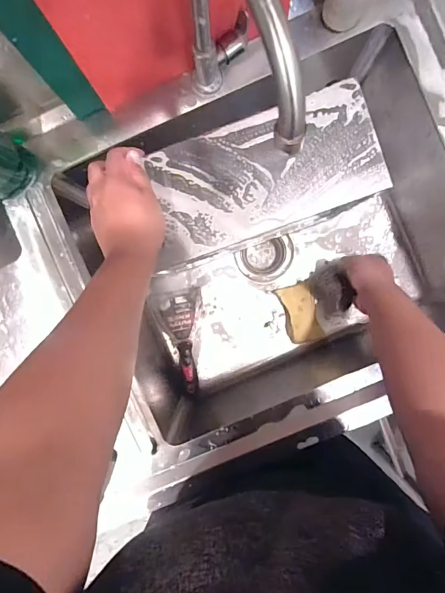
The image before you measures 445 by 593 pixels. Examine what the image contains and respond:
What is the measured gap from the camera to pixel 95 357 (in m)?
0.333

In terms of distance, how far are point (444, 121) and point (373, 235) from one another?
25.5 cm

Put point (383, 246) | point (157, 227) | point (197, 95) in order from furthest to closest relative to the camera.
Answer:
point (383, 246)
point (197, 95)
point (157, 227)

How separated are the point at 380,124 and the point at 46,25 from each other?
1.603 ft

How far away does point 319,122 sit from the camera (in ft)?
1.541

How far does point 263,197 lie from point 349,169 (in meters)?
0.108

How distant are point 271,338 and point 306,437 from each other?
0.825 ft

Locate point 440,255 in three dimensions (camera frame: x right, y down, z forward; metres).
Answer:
(0.354, -0.067, 0.633)

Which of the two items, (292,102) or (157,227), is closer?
(292,102)

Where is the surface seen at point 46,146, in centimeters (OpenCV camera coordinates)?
(-24.7, -21.1, 54.8)

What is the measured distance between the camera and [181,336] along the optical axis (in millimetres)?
742

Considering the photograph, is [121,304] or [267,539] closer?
[267,539]

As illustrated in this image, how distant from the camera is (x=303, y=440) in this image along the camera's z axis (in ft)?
1.722

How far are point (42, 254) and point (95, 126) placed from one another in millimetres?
188

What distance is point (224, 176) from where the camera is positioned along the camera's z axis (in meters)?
0.477

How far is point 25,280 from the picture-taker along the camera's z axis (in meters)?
0.533

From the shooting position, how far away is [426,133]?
0.533m

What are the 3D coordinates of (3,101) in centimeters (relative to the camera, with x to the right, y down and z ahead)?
(-27.1, -24.2, 48.4)

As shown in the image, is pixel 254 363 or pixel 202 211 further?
pixel 254 363

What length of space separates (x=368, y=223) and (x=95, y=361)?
1.946ft

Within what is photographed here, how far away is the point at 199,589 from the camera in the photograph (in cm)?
22.3

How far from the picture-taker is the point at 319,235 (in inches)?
29.54

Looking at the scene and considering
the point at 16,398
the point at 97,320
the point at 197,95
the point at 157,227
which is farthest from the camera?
the point at 197,95
